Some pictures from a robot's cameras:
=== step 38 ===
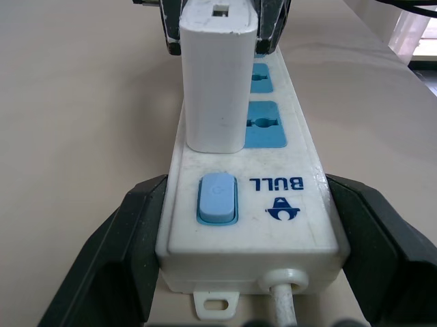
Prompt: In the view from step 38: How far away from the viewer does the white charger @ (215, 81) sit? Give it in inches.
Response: 3.3 inches

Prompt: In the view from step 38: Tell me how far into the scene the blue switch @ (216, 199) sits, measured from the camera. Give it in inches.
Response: 3.3 inches

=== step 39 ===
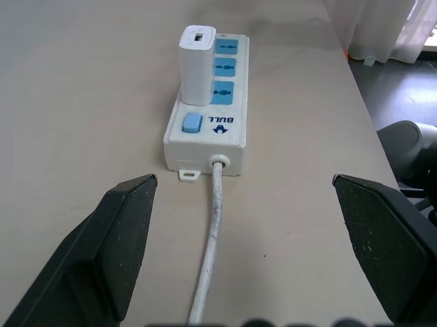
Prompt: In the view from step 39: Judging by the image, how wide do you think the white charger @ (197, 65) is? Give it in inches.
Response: 0.9 inches

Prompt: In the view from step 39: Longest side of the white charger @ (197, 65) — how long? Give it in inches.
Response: 2.2 inches

